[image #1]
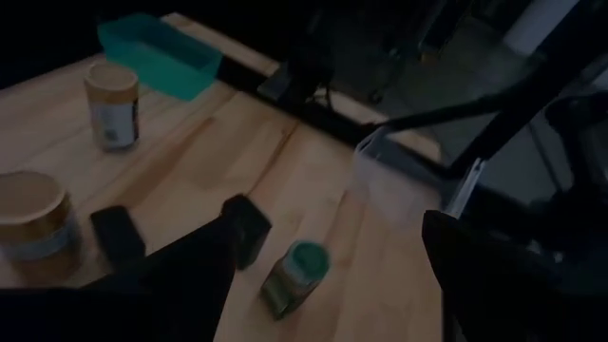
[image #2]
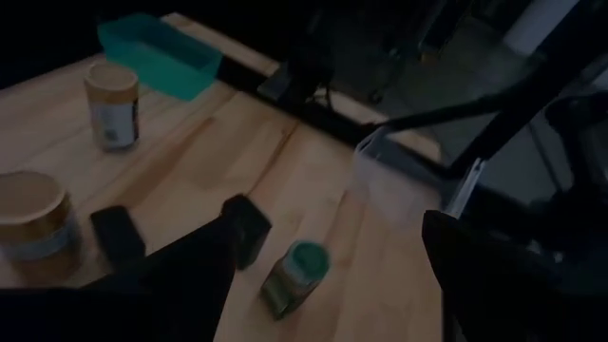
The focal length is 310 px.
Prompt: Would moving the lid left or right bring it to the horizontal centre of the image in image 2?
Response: Right

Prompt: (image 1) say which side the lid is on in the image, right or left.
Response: Left

